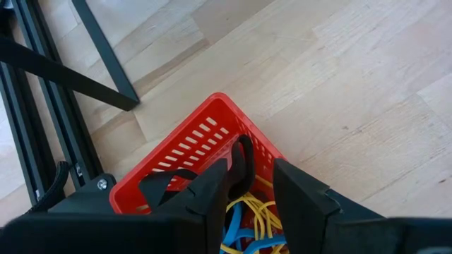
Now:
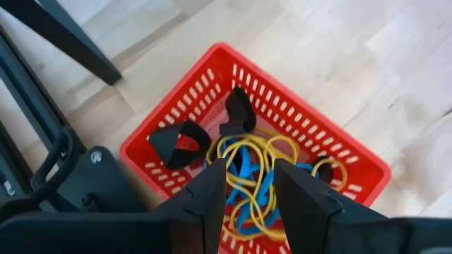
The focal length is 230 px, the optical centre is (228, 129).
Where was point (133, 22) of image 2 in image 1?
[157, 46]
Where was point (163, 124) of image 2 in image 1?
[157, 170]
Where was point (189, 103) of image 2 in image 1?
[187, 149]
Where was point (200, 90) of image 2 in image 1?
[200, 137]
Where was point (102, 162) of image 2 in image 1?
[106, 190]
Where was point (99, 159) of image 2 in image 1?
[104, 187]
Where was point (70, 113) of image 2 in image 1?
[95, 131]
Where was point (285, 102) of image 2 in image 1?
hidden
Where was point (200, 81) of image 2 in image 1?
[200, 128]
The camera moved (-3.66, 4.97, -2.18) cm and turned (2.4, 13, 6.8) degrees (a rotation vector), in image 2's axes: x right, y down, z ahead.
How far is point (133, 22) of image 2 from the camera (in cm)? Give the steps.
Match in image 1: (157, 46)
Lens distortion: small
Without the rotation = (157, 46) rotated by (-2.4, -13, -6.8) degrees = (86, 61)
Parallax in x = 86 − 133 = -47 px
Pixels from centre = 86 − 228 = -142 px
Depth = (focal length × move right − pixels from centre × move ahead) / parallax = (230 × (-3.66) − (-142) × (-2.18)) / (-47) = (-841.8 − 309.56) / (-47) = -1151.36 / (-47) = 24.5 cm
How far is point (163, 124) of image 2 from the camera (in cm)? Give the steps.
Match in image 1: (157, 170)
Lens distortion: small
Without the rotation = (157, 170) rotated by (-2.4, -13, -6.8) degrees = (100, 197)
Parallax in y = 197 − 124 = 73 px
Pixels from centre = 197 − 129 = 68 px
Depth = (focal length × move down − pixels from centre × move ahead) / parallax = (230 × 4.97 − 68 × (-2.18)) / 73 = (1143.1 − (-148.24)) / 73 = 1291.34 / 73 = 17.7 cm
